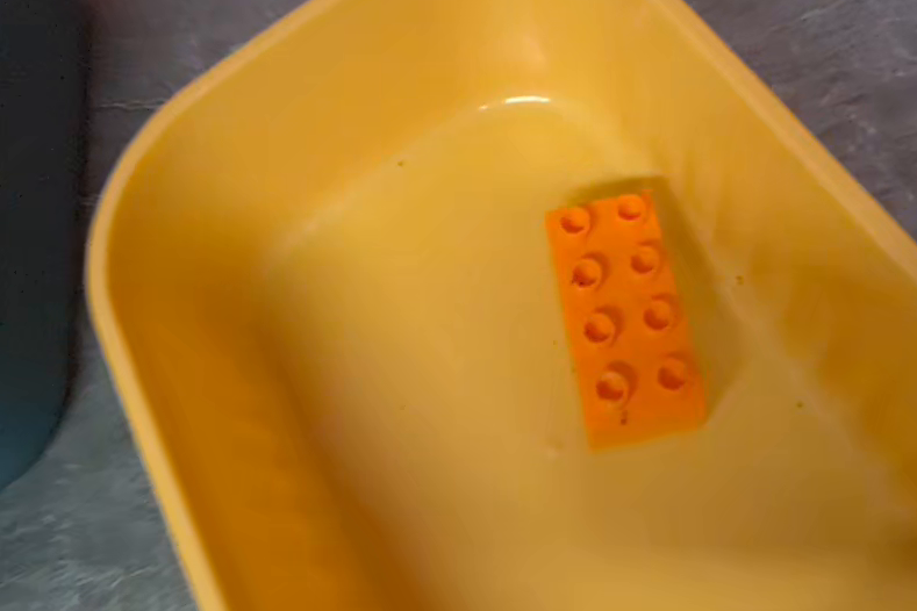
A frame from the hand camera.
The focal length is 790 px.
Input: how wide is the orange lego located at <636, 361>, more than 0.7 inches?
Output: yep
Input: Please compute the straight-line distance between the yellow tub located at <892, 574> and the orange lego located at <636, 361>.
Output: roughly 3.1 inches
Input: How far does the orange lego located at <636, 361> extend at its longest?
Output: Around 2.6 inches long.
